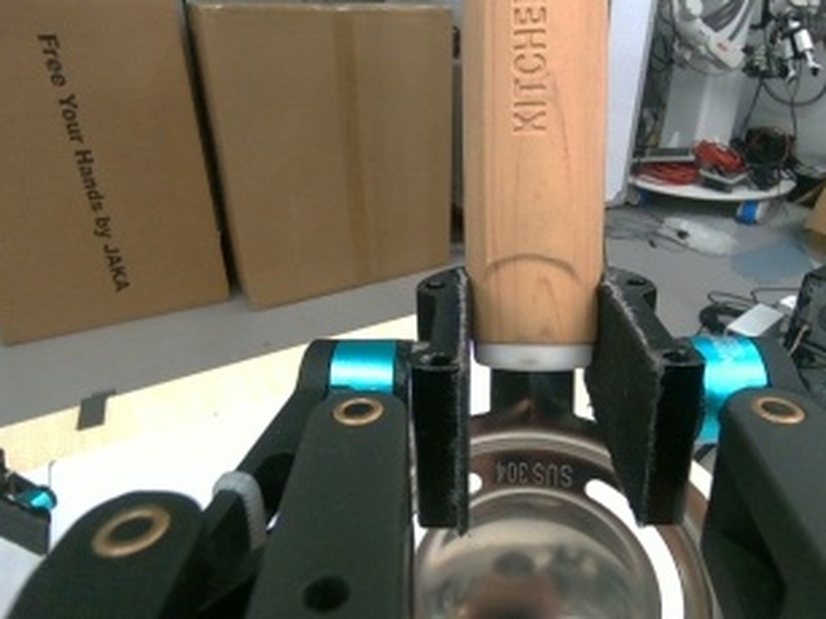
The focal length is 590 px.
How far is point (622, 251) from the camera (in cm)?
238.9
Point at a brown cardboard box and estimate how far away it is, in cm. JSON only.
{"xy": [326, 74], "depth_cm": 169.9}
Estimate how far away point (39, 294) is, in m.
1.635
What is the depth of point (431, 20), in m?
1.798
